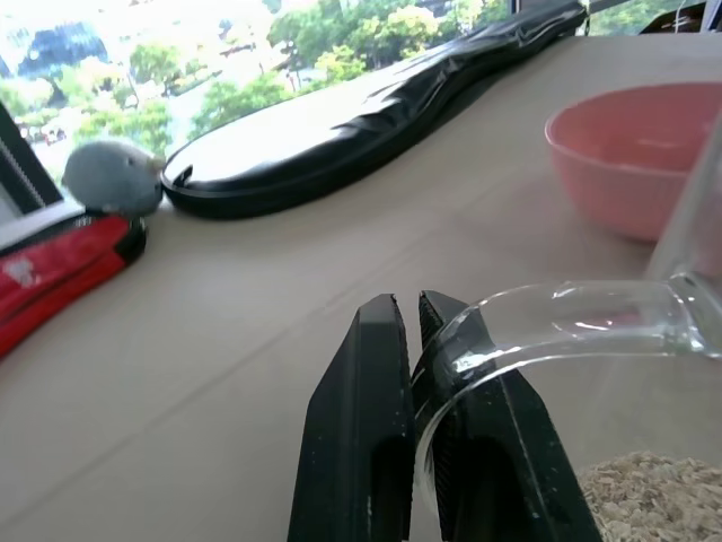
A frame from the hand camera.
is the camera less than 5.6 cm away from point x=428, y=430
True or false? false
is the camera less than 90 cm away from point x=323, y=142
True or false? true
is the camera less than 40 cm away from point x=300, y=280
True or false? true
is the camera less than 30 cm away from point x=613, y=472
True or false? true
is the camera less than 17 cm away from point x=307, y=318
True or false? false
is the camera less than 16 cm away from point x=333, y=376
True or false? true
